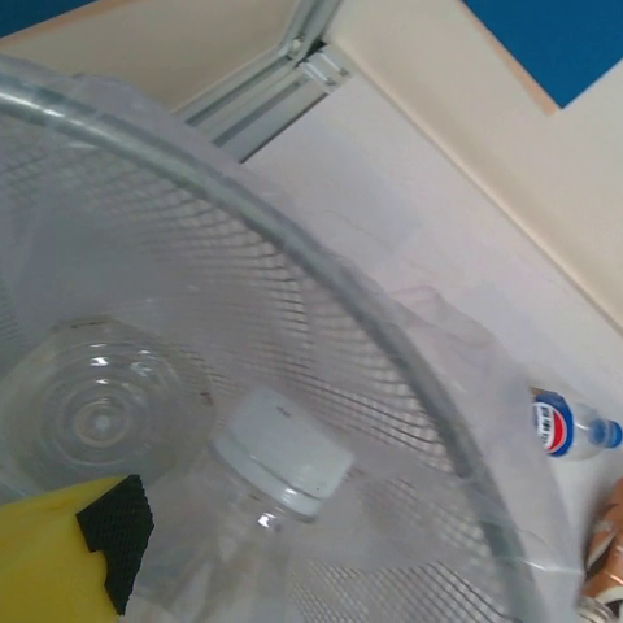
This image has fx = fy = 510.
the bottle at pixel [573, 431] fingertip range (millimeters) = 431
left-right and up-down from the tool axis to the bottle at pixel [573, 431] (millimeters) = right by 171, down by 239
